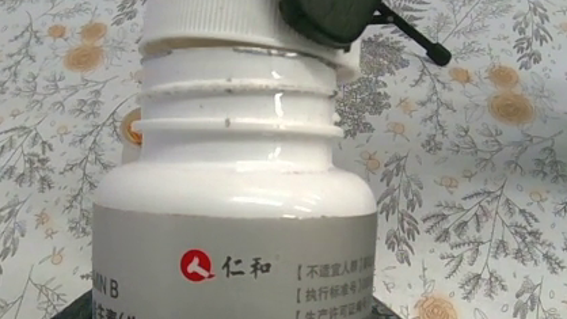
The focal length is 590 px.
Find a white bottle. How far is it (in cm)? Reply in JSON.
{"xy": [231, 292], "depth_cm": 8.3}
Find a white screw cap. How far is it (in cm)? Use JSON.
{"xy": [217, 14], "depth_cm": 8.7}
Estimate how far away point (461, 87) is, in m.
0.535
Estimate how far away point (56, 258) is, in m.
0.449
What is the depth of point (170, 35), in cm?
8.9
